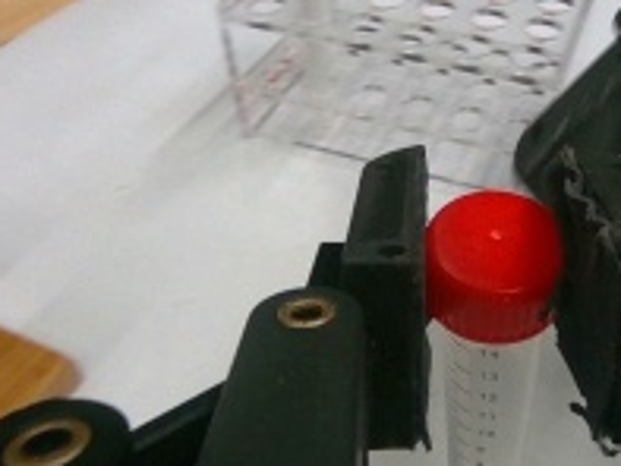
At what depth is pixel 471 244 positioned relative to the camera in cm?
8.6

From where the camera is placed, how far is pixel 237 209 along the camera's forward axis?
0.32 m

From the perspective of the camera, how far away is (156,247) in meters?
0.31

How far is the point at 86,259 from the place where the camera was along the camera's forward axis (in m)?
0.31

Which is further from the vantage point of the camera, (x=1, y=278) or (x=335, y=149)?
(x=335, y=149)

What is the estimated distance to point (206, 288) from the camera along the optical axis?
0.955ft

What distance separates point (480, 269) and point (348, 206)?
23.1cm

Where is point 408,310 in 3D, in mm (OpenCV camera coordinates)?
(11, 8, 75)

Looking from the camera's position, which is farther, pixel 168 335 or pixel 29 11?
pixel 29 11

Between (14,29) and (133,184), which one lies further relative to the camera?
(14,29)

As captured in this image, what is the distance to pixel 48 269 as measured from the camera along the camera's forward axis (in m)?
0.31

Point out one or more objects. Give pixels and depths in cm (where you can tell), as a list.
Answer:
- clear plastic rack [408,67]
- centrifuge tube [490,338]: 9.0 cm

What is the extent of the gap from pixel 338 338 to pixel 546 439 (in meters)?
0.19

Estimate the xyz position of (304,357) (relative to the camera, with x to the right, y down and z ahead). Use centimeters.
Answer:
(0.0, 1.1, 6.4)

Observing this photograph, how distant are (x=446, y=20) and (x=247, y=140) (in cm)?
12.0

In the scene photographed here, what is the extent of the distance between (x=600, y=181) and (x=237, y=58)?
35.3 cm

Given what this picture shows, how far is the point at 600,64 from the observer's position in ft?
0.49

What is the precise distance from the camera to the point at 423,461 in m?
0.23
